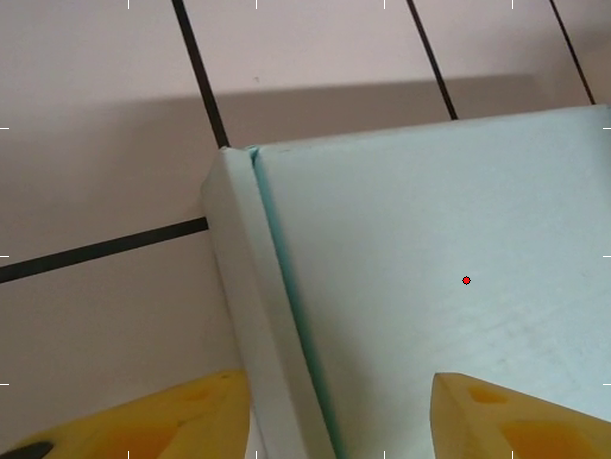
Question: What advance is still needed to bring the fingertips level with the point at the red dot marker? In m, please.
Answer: 0.036

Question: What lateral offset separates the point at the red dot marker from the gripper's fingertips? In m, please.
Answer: right 0.034

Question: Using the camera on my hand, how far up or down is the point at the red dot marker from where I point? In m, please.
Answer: up 0.004

